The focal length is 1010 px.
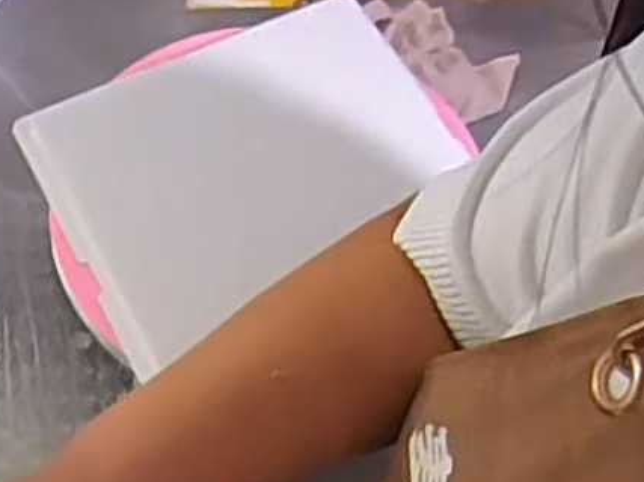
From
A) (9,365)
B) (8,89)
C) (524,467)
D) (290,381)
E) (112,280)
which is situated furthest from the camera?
(8,89)

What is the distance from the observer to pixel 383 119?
717 mm

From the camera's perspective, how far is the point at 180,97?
671 mm

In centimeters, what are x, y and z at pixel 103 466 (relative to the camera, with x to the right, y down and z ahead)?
(-8.5, 8.7, 38.4)

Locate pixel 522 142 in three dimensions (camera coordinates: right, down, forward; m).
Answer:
(0.080, -0.040, 0.419)

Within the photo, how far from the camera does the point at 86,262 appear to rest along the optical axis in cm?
63.7

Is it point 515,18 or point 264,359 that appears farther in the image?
point 515,18

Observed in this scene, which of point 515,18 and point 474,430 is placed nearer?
point 474,430

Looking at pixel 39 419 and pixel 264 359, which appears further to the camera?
pixel 39 419

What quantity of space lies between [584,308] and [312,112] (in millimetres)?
382

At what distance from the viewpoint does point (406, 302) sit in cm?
44.1

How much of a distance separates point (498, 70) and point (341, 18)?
0.174 meters

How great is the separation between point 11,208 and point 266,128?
0.223m

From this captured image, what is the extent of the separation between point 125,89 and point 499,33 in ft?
1.462

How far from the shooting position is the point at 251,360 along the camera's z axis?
0.425 m

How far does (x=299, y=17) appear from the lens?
744 mm

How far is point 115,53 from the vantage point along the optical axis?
37.92 inches

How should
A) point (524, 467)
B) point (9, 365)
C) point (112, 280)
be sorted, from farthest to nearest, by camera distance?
point (9, 365)
point (112, 280)
point (524, 467)

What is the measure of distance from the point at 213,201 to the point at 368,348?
24.3cm

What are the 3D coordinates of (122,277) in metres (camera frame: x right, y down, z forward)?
(-0.124, 0.023, 0.619)

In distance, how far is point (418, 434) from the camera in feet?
1.308

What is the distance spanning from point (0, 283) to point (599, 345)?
49.9 cm

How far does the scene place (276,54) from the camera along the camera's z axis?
714mm
